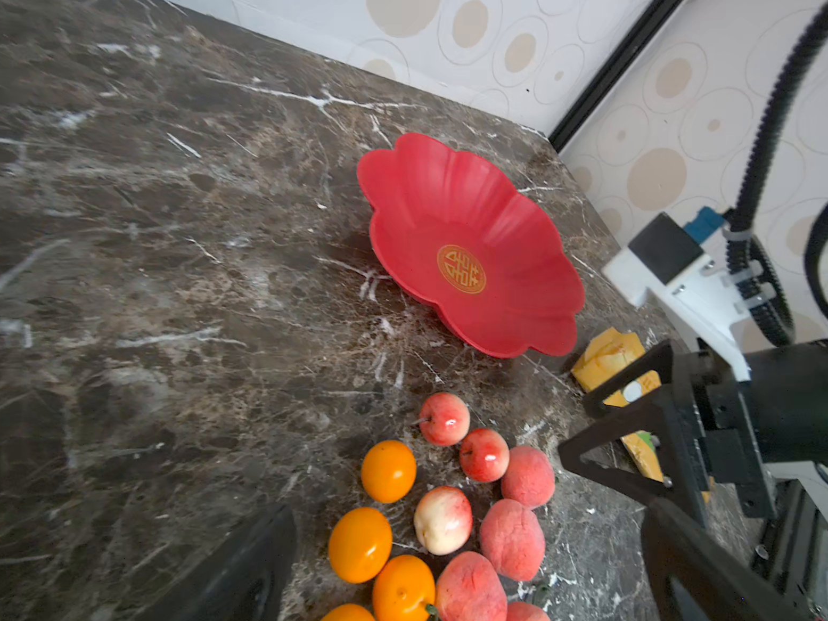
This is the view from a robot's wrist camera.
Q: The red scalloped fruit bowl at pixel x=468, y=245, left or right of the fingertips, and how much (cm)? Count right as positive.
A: 0.4
